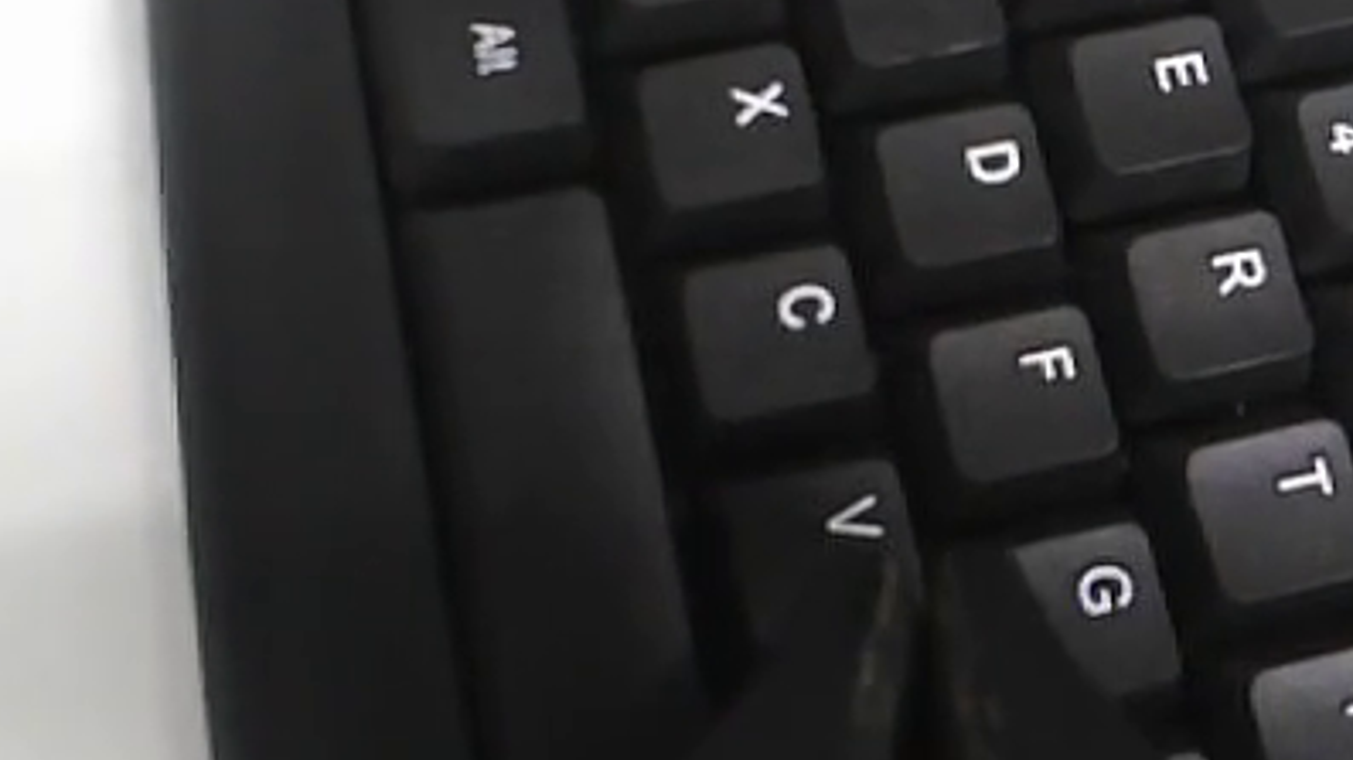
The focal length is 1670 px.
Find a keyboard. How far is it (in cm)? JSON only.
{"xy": [857, 59], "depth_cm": 14.7}
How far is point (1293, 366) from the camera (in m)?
0.144
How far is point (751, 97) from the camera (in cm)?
14.5
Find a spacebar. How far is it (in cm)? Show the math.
Position in the image: (570, 598)
Edges: (451, 556), (666, 519)
Size in pixels = sqrt((666 - 451)^2 + (556 - 519)^2) = 218 px
Physical size: about 1.7 cm
Distance = focal length * physical size / size in pixels = 1670 * 1.7 / 218 = 13.0 cm
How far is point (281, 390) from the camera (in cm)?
13.9
